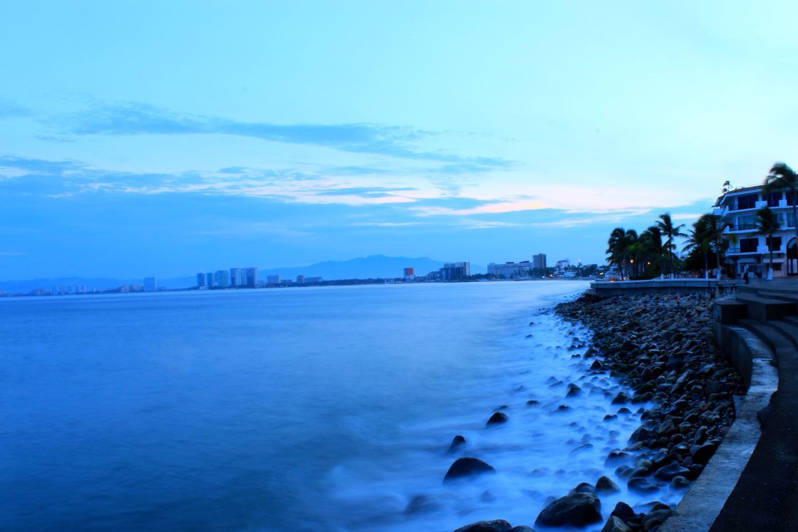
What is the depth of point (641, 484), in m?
7.66
